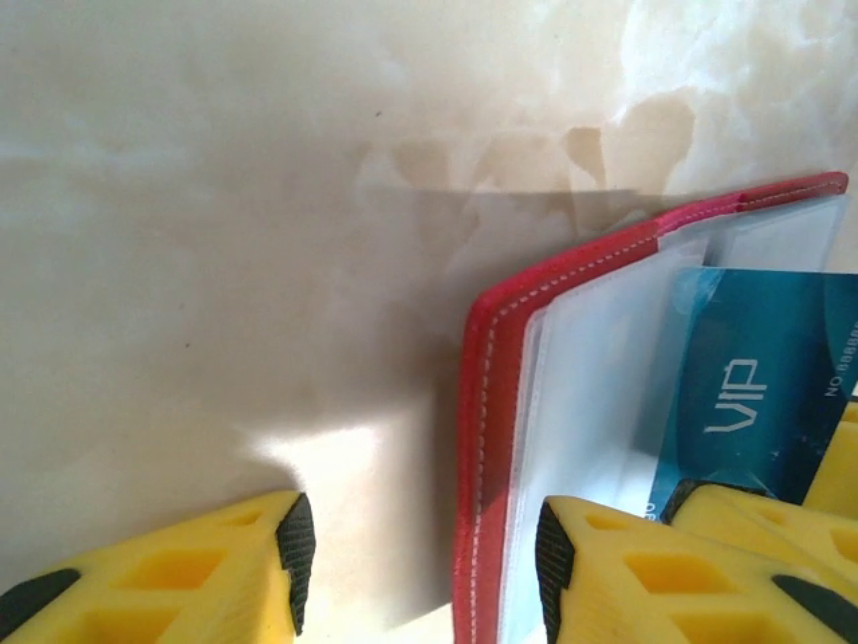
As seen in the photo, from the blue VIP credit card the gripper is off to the left.
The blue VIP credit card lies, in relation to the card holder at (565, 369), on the right side of it in the image.
